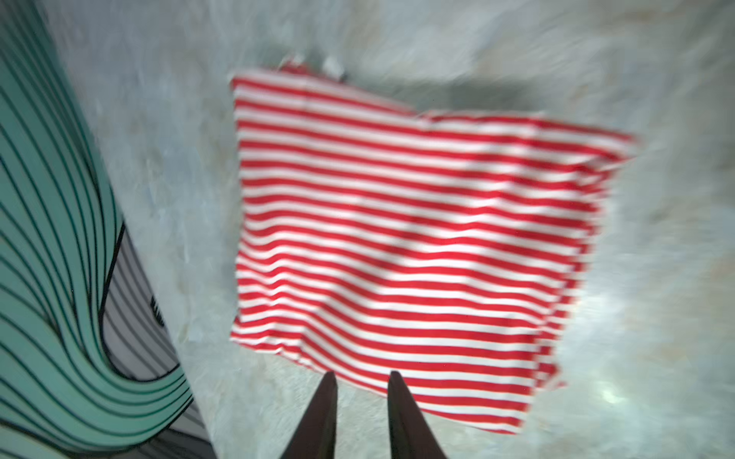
Can you tell how far the striped cloth near x=419, y=222 is from the camera?
16.8 centimetres

Tell me the width of the striped cloth near x=419, y=222 in the real world.
23.6 centimetres

